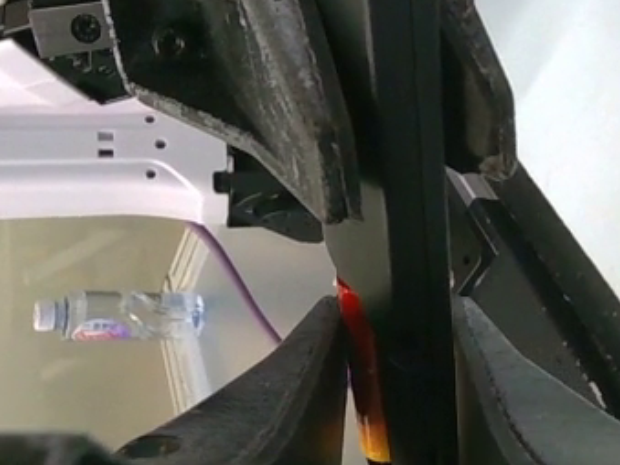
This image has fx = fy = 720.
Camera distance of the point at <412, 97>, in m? The point at <412, 97> sits about 0.083 meters away.
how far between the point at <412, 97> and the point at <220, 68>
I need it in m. That's roughly 0.054 meters.
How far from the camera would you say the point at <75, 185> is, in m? About 0.412 meters.
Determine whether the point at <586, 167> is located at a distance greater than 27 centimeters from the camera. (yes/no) Yes.
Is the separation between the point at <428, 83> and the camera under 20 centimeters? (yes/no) Yes.
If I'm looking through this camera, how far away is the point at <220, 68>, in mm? 127 millimeters or so.
